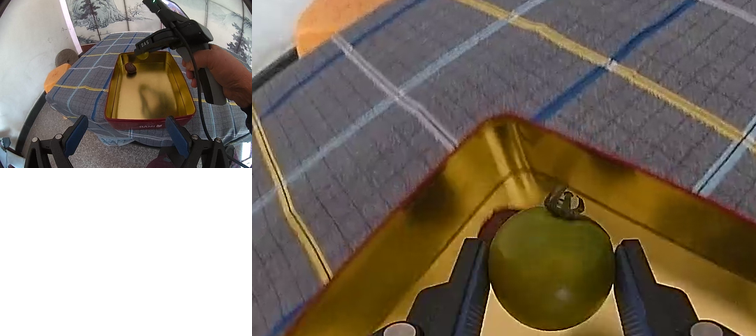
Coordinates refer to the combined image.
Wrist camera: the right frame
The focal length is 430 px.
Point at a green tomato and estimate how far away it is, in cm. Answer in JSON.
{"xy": [552, 268], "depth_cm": 10.2}
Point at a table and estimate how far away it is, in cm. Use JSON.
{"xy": [692, 3], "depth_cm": 30.9}
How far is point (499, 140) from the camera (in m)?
0.200
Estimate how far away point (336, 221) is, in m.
0.234
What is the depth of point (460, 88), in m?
0.288
